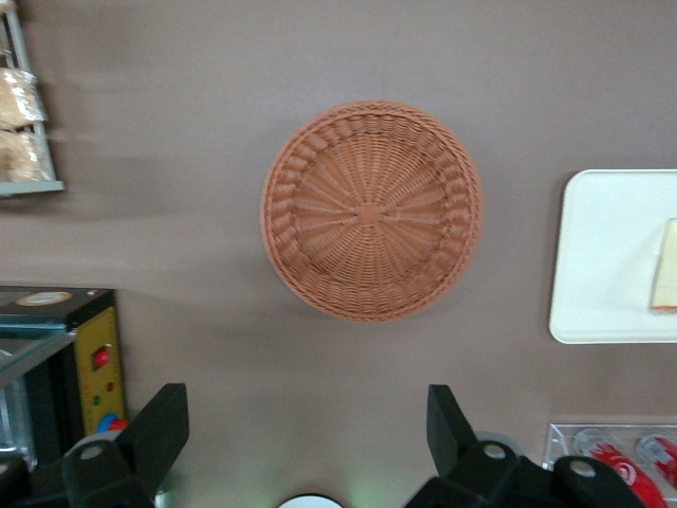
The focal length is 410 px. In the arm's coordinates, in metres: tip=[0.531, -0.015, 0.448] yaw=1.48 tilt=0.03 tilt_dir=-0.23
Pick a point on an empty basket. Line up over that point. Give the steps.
Empty basket: pixel (370, 210)
Going straight down, the gripper lands at: (332, 238)
Error right in the image ≈ 0.056 m
Error up in the image ≈ 0.040 m
Image right, in the arm's axes = (cos(yaw), sin(yaw)) = (cos(1.48), sin(1.48)) = (0.091, 0.996)
Image up, in the arm's axes = (-sin(yaw), cos(yaw)) = (-0.996, 0.091)
Move = error right * image right + error up * image up = 0.056 * (0.091, 0.996) + 0.040 * (-0.996, 0.091) = (-0.035, 0.059) m
Goal = tip + move = (0.531, -0.015) + (-0.035, 0.059) = (0.496, 0.044) m
Length of the move = sqrt((-0.035)^2 + 0.059^2) = 0.069 m
Lined up before the move (within 0.02 m)? 0.069 >= 0.02, so no
